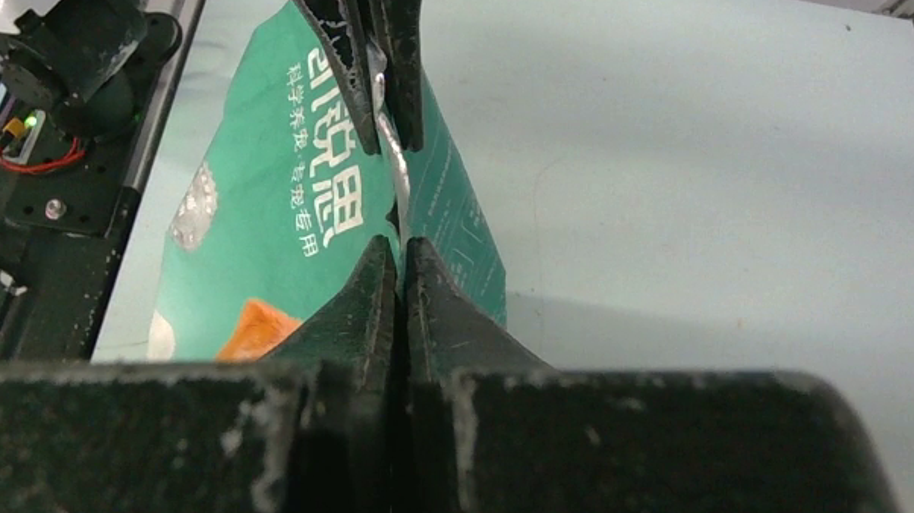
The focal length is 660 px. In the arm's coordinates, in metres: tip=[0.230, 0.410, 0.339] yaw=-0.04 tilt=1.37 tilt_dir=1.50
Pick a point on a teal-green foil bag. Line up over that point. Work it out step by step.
Teal-green foil bag: pixel (287, 201)
Going straight down, the gripper lands at: (340, 425)
Error right in the image ≈ -0.029 m
Error up in the image ≈ 0.034 m
Image right, in the arm's axes = (cos(yaw), sin(yaw)) = (cos(-0.04), sin(-0.04)) = (0.999, -0.040)
Image up, in the arm's axes = (-sin(yaw), cos(yaw)) = (0.040, 0.999)
Move = error right * image right + error up * image up = -0.029 * (0.999, -0.040) + 0.034 * (0.040, 0.999) = (-0.028, 0.035) m
Target = tip + move = (0.230, 0.410) + (-0.028, 0.035) = (0.202, 0.445) m
Length of the move = sqrt((-0.028)^2 + 0.035^2) = 0.045 m
Already lined up (within 0.02 m)? 0.045 >= 0.02, so no
